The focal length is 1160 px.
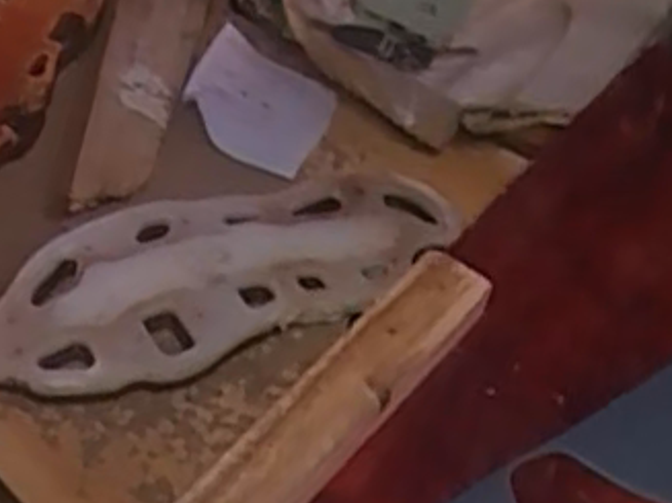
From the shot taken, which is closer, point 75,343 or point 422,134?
point 75,343

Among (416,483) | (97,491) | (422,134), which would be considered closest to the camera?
(416,483)

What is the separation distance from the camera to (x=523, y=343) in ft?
1.71

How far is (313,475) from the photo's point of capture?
44.6cm

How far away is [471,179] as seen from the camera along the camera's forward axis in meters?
0.80

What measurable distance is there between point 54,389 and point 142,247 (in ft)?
0.35

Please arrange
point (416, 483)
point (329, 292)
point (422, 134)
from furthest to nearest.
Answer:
point (422, 134) → point (329, 292) → point (416, 483)

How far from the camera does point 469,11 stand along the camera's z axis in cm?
83.6

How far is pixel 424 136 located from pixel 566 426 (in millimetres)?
329

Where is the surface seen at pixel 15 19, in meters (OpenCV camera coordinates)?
(-0.221, -0.160, 0.786)

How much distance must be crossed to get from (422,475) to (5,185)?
0.38 metres

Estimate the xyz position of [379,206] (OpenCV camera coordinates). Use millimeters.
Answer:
(27, -28, 737)

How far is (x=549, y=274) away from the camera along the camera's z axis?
54.1 cm

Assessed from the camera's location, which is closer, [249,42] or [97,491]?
[97,491]

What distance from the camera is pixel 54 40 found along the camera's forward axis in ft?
2.56

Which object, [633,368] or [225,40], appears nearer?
[633,368]

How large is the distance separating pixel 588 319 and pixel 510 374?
0.05m

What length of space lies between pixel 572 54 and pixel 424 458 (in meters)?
0.42

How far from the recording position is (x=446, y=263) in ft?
1.67

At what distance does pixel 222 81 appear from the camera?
2.650 feet

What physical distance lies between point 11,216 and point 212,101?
17.1cm

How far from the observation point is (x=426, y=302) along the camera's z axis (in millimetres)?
497

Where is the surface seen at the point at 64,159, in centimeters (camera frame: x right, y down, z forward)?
(-17.6, -6.0, 74.0)
